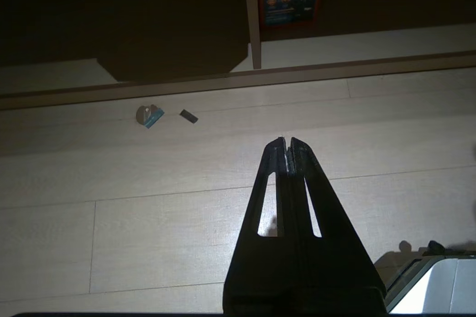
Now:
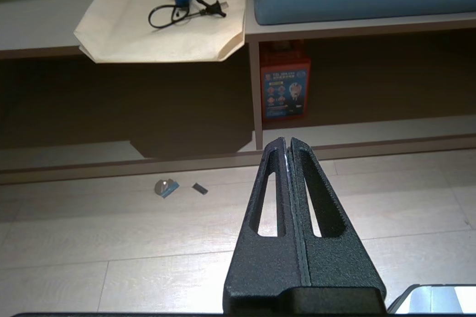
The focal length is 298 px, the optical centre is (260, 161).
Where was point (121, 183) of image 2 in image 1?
[96, 110]
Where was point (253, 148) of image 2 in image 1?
[250, 67]
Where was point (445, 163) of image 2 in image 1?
out of view
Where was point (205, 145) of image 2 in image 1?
[190, 63]
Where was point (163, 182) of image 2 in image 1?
[145, 108]
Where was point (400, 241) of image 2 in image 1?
[415, 178]
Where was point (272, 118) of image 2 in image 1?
[273, 25]
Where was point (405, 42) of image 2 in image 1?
out of view
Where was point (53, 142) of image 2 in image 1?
[2, 60]
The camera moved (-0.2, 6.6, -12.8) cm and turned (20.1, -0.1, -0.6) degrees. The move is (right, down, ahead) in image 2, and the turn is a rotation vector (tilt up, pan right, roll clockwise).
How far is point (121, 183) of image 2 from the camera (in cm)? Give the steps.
Match in image 1: (96, 110)
Lens distortion: small
Corrected for the turn = (96, 110) rotated by (-20.1, 0.1, 0.6) degrees = (96, 214)
Shift in y = 214 − 183 = 31 px
Pixels from centre = 214 − 161 = 53 px
Depth = (focal length × move down − pixels from centre × move ahead) / shift = (298 × 6.6 − 53 × (-12.8)) / 31 = (1966.8 − (-678.4)) / 31 = 2645.2 / 31 = 85.3 cm
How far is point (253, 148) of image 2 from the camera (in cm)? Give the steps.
Match in image 1: (250, 67)
Lens distortion: small
Corrected for the turn = (250, 67) rotated by (-20.1, 0.1, 0.6) degrees = (251, 174)
Shift in y = 174 − 148 = 26 px
Pixels from centre = 174 − 161 = 13 px
Depth = (focal length × move down − pixels from centre × move ahead) / shift = (298 × 6.6 − 13 × (-12.8)) / 26 = (1966.8 − (-166.4)) / 26 = 2133.2 / 26 = 82.0 cm
